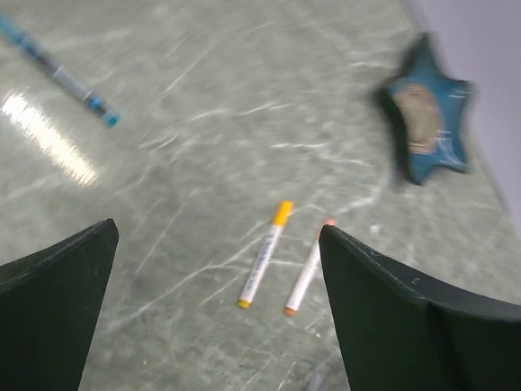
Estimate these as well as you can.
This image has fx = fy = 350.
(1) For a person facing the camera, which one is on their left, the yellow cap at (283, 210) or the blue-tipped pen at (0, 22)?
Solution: The yellow cap
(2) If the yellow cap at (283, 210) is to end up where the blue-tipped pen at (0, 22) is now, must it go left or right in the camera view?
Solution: Left
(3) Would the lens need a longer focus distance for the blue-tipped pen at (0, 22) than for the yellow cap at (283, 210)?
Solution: No
